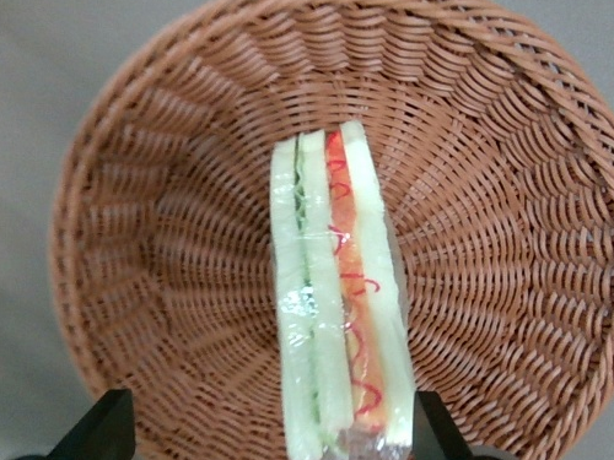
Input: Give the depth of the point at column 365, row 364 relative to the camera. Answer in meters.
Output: about 0.176m
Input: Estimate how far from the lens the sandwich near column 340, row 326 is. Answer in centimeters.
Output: about 18.3cm
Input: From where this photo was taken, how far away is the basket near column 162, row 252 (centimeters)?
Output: about 28.3cm
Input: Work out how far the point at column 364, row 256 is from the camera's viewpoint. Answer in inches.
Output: about 7.8in
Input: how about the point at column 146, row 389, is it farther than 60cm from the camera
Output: nope
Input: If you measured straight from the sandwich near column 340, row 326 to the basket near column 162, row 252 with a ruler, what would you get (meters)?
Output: about 0.142m
